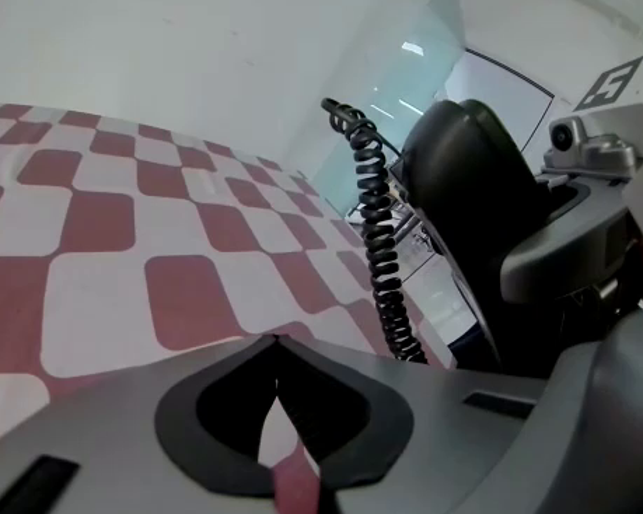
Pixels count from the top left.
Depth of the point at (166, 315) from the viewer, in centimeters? 12.3 cm
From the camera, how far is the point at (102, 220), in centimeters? 12.3 cm
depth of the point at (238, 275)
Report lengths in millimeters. 194 mm
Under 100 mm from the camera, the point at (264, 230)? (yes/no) no
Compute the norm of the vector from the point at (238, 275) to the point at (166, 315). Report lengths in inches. 3.2 in
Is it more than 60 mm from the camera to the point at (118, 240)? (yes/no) yes
